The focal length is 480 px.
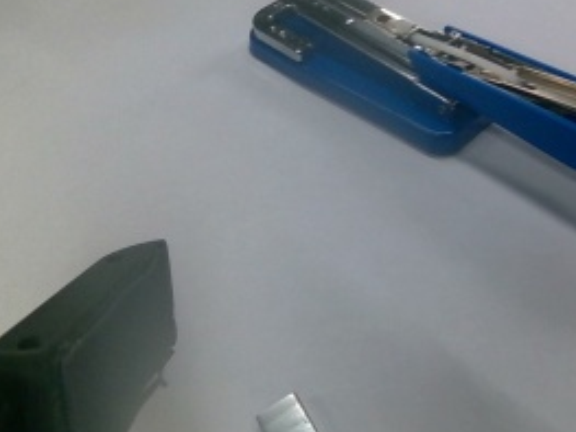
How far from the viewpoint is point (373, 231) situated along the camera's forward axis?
0.564ft

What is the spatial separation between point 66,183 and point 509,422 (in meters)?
0.20

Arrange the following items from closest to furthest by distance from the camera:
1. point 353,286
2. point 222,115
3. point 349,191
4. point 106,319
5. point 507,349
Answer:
point 106,319
point 507,349
point 353,286
point 349,191
point 222,115

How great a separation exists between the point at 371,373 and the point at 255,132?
12.0cm

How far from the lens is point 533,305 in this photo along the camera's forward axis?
143 mm

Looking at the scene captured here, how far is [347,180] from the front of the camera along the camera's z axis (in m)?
0.19

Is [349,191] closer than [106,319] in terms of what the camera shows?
No

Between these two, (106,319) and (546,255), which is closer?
(106,319)

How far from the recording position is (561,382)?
127mm

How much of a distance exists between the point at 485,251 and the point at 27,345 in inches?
5.43

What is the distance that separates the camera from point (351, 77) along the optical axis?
212mm

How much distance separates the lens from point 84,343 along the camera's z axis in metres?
0.07

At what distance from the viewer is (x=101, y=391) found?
7.0 cm

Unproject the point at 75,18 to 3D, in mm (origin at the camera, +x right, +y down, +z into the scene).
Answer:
(-130, -122, 312)

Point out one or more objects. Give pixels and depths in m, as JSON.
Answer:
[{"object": "stapler", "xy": [489, 86], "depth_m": 0.163}]

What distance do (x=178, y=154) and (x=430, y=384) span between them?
14.3cm

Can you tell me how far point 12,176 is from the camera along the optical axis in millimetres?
227

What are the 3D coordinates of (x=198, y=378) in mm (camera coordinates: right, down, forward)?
(-27, 50, 150)
